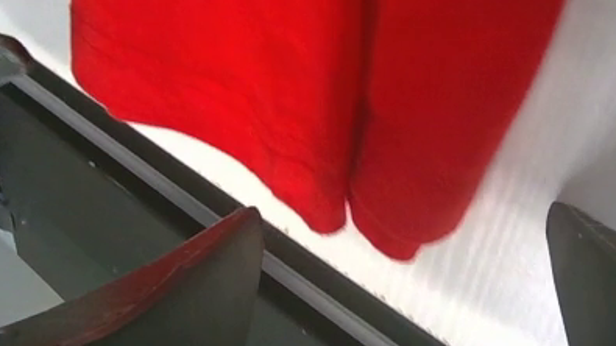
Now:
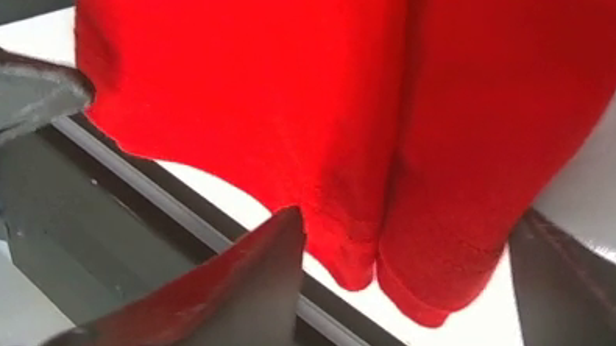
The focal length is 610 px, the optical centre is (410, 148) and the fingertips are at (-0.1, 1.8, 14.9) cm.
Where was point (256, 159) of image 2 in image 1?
[232, 116]
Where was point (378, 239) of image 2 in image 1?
[348, 180]
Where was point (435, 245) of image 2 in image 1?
[404, 178]
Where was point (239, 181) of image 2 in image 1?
[217, 140]
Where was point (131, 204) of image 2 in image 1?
[129, 186]
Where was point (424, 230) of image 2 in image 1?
[393, 166]
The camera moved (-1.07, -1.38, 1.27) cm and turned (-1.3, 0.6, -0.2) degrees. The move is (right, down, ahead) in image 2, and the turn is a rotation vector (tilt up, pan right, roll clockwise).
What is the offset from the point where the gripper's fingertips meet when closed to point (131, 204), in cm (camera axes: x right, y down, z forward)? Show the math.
In image 1: (129, 186)
Lens distortion: small
Corrected for the turn = (129, 186) rotated by (1.3, -0.6, 0.2) degrees = (121, 171)
Shift in y = 171 - 204 = -33 px
Pixels from centre = 171 - 148 = 23 px
Depth = (focal length * move down - pixels from centre * move ahead) / shift = (610 * (-1.38) - 23 * 1.27) / (-33) = (-841.8 - 29.21) / (-33) = -871.01 / (-33) = 26.4 cm
Right of the camera = (x - centre x) * depth / focal length = (131 - 410) * 26.4 / 610 = -12.1 cm
Down from the camera = (y - centre y) * depth / focal length = (204 - 148) * 26.4 / 610 = 2.4 cm
From the fingertips = (right, down, depth) - fingertips = (-12.1, 2.4, 26.4) - (-0.1, 1.8, 14.9) = (-12.0, 0.6, 11.5) cm
Is that point where the fingertips would close? no
